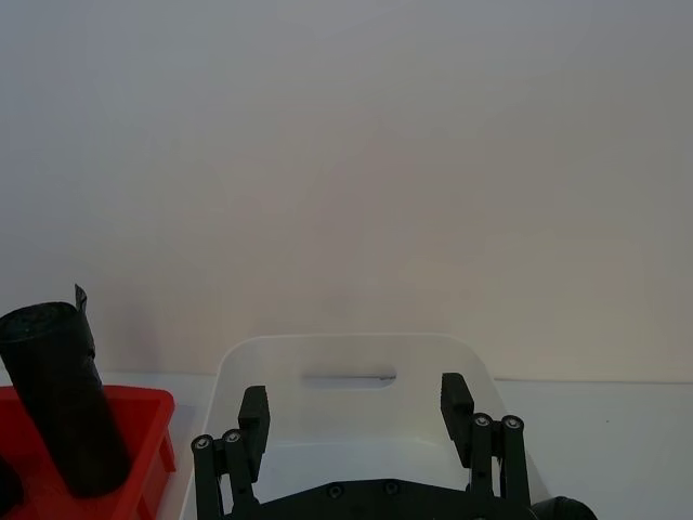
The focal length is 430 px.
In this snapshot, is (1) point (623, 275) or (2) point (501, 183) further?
(1) point (623, 275)

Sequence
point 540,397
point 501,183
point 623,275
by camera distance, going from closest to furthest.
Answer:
point 501,183 → point 623,275 → point 540,397

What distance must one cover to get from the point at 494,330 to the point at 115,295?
0.370 m

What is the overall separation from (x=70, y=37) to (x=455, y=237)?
0.323 metres

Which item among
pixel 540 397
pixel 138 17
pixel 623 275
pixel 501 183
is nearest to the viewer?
pixel 138 17

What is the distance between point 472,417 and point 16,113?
36.9cm

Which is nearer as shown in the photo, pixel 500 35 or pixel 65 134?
pixel 500 35

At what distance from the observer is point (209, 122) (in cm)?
31.8

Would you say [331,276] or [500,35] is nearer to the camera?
[500,35]

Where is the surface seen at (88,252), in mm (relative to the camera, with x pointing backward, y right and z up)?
(-375, -227, 7)

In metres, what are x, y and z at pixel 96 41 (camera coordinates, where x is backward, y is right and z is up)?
(-0.288, -0.169, 0.149)

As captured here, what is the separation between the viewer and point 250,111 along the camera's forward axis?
1.029 ft

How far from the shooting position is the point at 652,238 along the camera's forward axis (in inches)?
14.58

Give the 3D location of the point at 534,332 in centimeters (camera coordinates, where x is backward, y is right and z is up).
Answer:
(-42.8, 19.2, -7.2)

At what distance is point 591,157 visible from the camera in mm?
332

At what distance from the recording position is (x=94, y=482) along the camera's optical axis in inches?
12.68

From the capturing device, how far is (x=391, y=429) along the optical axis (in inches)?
15.10

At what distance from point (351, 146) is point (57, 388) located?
0.859 ft

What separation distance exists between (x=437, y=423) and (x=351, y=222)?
19.4 cm

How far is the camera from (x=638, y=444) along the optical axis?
1.299ft

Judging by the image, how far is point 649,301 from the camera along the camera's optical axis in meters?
0.407

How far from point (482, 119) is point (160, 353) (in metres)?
0.376

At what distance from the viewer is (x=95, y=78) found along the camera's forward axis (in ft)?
0.987
